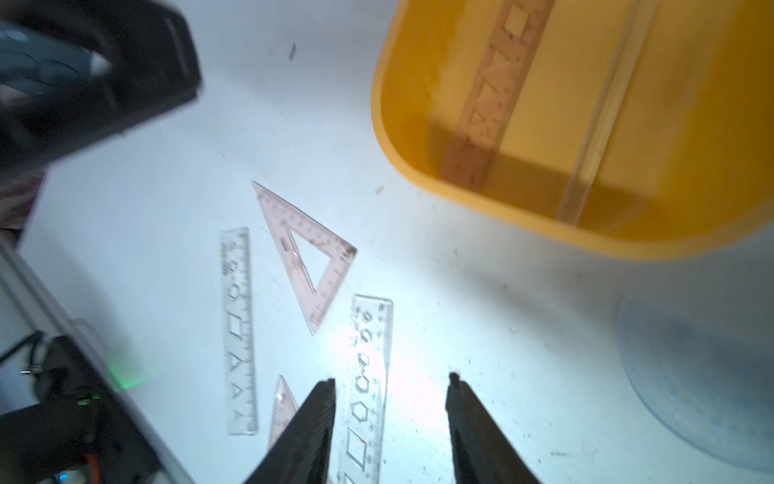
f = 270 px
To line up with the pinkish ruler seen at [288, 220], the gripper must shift left.
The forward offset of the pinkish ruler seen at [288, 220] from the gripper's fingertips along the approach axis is 15 cm.
